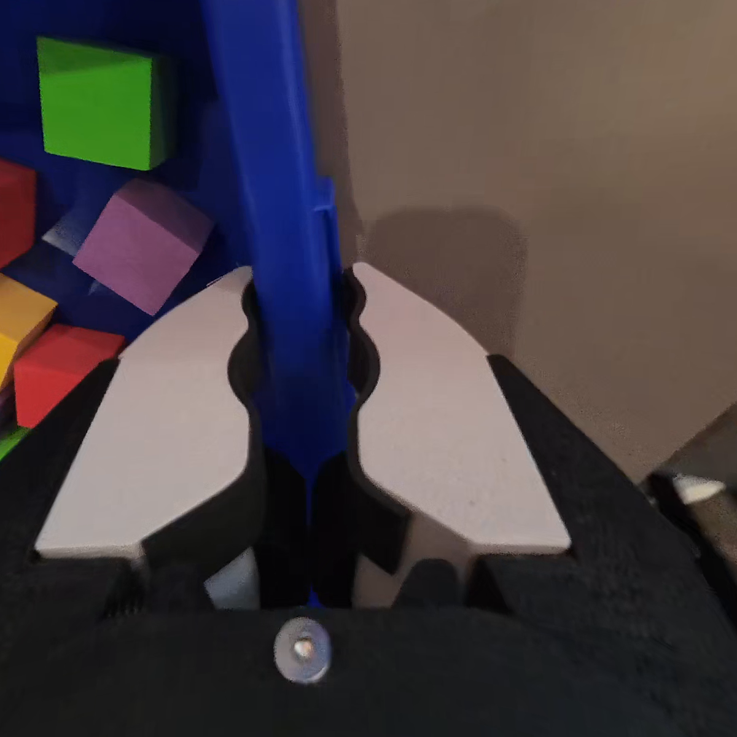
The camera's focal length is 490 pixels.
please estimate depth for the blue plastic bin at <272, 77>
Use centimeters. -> 8.0 cm
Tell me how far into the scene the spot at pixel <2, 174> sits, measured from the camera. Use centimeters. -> 11.9 cm
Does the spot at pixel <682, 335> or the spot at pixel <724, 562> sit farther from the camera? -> the spot at pixel <724, 562>
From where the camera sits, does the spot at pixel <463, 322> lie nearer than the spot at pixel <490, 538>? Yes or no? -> no
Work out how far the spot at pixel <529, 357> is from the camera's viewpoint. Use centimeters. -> 18.1 cm
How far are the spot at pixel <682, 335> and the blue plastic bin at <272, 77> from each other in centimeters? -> 15.9 cm
